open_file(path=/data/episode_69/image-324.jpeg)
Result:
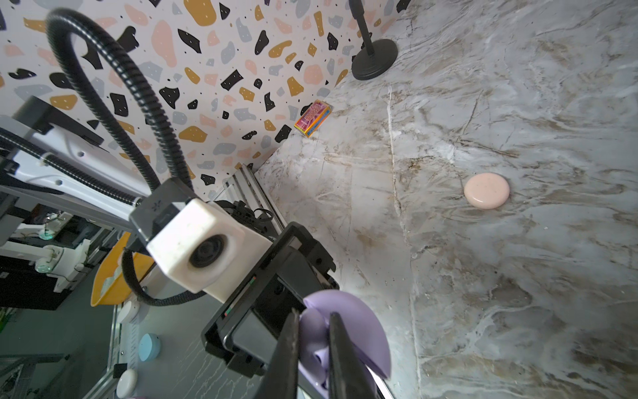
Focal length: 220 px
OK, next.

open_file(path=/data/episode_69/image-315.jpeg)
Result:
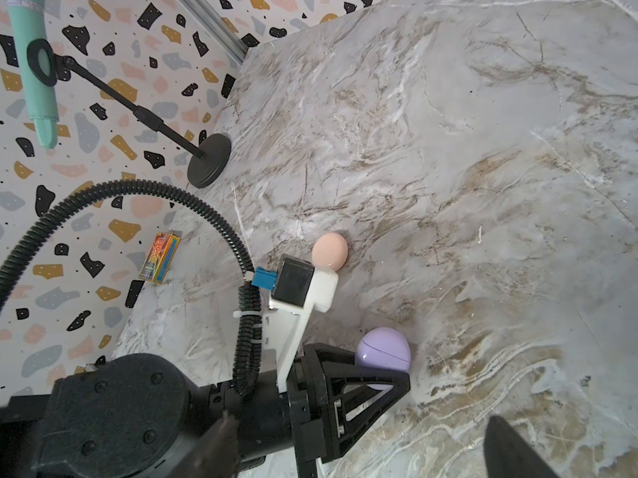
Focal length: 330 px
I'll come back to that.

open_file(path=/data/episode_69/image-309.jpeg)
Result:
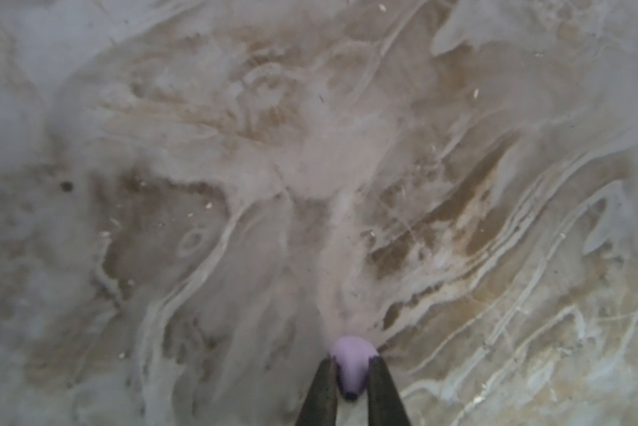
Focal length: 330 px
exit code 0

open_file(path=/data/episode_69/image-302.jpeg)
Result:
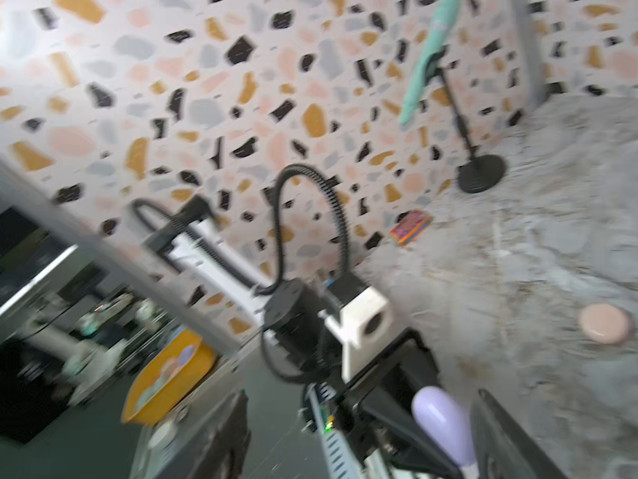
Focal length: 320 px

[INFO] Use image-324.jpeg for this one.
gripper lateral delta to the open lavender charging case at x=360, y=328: Right 22 mm.
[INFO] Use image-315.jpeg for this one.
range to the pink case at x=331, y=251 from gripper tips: 316 mm.
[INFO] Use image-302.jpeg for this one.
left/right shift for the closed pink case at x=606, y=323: Right 308 mm.
